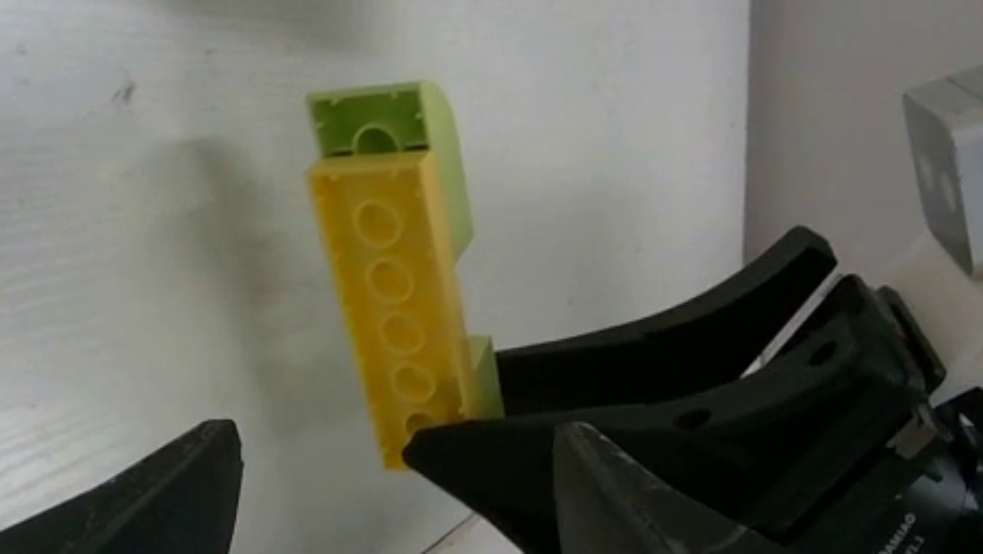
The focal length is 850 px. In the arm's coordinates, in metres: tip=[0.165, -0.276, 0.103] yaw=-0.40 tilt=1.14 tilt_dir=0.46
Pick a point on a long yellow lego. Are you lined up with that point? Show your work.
Long yellow lego: at (385, 213)
Spot straight below the gripper: (76, 385)
Error right in the image: about 0.045 m
Error up in the image: about 0.041 m
Image right, in the arm's axes = (cos(yaw), sin(yaw)) = (cos(-0.40), sin(-0.40)) = (0.921, -0.389)
Image up, in the arm's axes = (-sin(yaw), cos(yaw)) = (0.389, 0.921)
Move = error right * image right + error up * image up = 0.045 * (0.921, -0.389) + 0.041 * (0.389, 0.921) = (0.057, 0.020) m
Goal = tip + move = (0.165, -0.276) + (0.057, 0.020) = (0.222, -0.256) m
Distance to move = sqrt(0.057^2 + 0.020^2) = 0.060 m
Lined up (within 0.02 m)? 0.060 >= 0.02, so no
